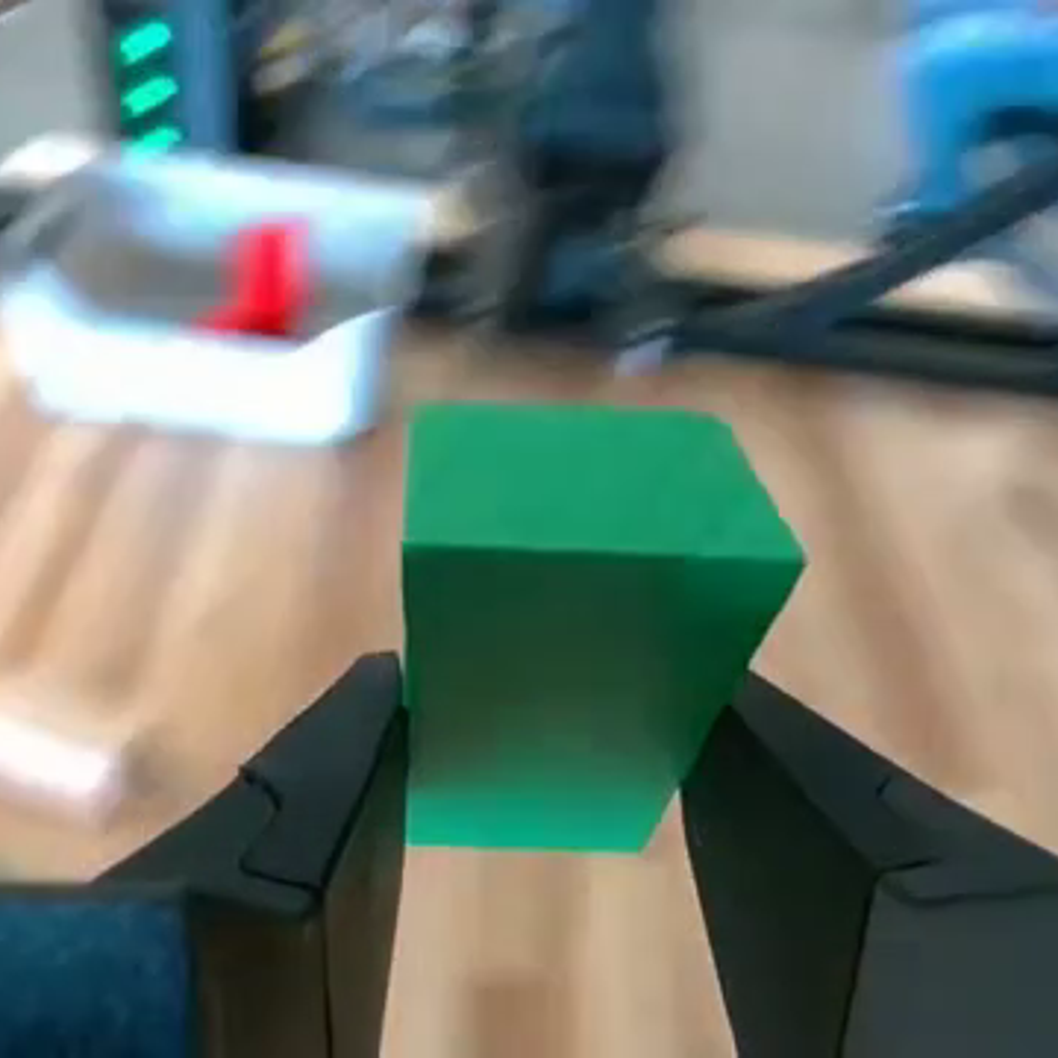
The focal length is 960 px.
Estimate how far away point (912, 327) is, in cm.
64.7
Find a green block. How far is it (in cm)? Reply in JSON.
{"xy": [603, 556], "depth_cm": 7.0}
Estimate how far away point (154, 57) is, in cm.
213.0
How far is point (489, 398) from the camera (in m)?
0.558
